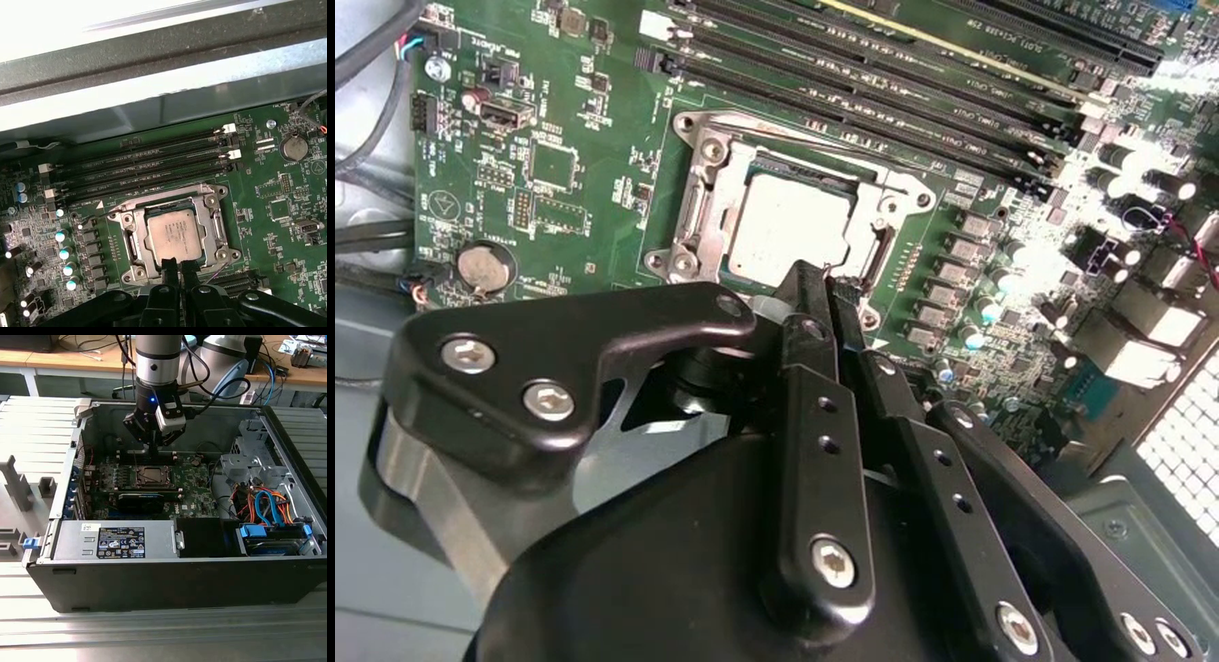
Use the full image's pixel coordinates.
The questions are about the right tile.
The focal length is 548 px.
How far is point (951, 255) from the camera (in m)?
0.219
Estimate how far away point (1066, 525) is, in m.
0.095
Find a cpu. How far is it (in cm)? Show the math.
Position in the image: (785, 229)
Edges: (738, 221), (845, 250)
Size in pixels = sqrt((845 - 738)^2 + (250 - 221)^2) = 111 px
True size ≈ 4.3 cm
Distance = focal length * true size / size in pixels = 548 * 4.3 / 111 = 21.2 cm
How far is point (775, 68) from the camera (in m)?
0.185
